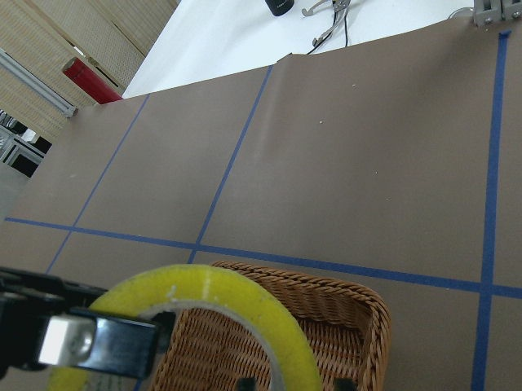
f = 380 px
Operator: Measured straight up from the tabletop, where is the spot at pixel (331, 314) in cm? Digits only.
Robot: 2.6
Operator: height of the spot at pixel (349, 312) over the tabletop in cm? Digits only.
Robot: 3.6
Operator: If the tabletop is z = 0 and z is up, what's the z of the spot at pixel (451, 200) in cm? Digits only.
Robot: 0.0
